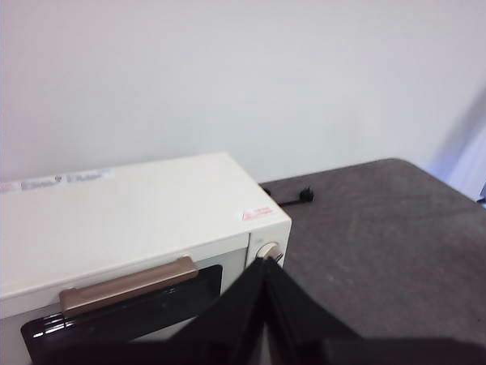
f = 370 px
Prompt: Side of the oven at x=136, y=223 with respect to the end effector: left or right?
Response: left

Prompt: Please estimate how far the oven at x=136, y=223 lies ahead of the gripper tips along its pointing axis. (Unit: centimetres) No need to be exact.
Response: roughly 30 cm

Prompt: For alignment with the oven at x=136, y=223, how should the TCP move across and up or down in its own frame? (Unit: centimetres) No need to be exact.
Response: 15 cm to the left; 12 cm down

